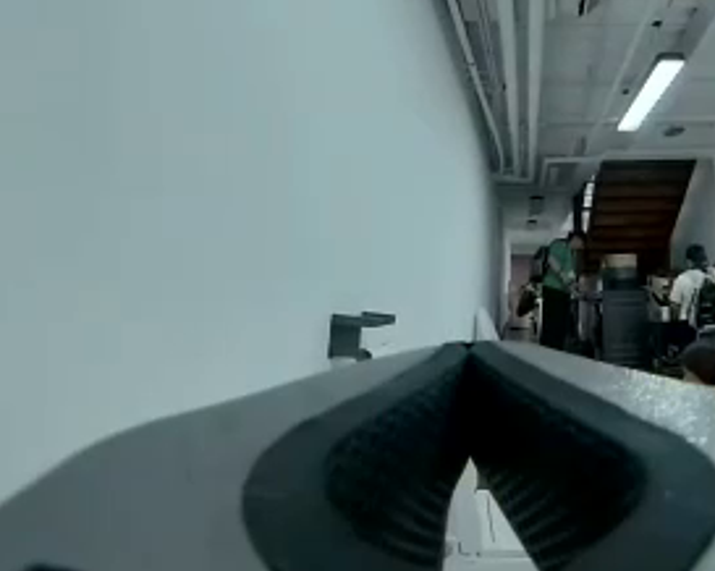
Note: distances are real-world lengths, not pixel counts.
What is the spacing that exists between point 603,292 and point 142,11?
4.756 m

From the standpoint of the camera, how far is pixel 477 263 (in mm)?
3407

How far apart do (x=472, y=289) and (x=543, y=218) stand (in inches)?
103.15

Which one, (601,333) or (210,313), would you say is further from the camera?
(601,333)

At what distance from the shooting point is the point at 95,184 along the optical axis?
399 mm

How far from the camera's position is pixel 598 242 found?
469.8 centimetres

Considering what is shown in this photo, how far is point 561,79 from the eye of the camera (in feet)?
8.696

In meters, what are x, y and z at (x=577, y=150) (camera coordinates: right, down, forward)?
(2.460, -1.426, 3.829)

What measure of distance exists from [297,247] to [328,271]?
0.477 ft

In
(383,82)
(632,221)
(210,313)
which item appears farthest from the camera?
(632,221)

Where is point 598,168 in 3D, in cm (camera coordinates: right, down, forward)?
(296.4, -131.6, 417.9)

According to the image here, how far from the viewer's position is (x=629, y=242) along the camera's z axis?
4.533 metres

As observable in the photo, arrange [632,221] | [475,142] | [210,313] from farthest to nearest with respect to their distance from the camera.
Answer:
[632,221] > [475,142] > [210,313]

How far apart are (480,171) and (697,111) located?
2.389 m

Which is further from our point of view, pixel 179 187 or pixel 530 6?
pixel 530 6

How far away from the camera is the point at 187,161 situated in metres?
0.507

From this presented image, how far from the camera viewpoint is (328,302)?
0.921 meters

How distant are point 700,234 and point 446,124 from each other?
13.545 ft

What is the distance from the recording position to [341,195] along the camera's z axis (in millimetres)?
931

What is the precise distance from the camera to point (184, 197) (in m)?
0.515

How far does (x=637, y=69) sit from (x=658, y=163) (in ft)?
7.391

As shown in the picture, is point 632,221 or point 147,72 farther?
point 632,221

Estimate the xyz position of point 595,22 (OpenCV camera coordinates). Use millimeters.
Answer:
(1513, -1651, 1858)
